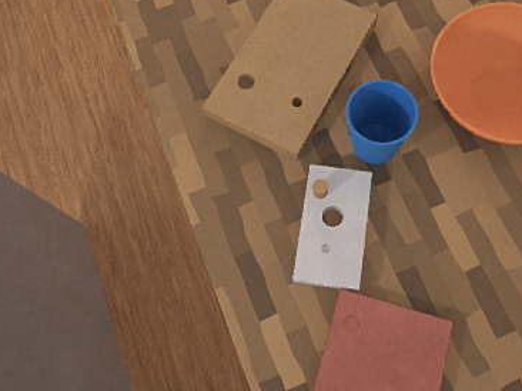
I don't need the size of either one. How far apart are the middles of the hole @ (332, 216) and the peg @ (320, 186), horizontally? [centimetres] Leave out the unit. 3
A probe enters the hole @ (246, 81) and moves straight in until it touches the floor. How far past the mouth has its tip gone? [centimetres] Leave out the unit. 1
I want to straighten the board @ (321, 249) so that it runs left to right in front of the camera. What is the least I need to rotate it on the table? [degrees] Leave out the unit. 80
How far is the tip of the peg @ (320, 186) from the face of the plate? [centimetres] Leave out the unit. 2
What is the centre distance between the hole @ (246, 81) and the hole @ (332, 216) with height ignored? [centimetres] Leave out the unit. 18
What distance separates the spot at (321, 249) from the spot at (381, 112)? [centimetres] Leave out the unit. 16
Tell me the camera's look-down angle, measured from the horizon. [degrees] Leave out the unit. 72
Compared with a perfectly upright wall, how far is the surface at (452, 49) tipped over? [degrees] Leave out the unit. 43
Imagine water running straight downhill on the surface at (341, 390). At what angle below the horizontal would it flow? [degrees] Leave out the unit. 0
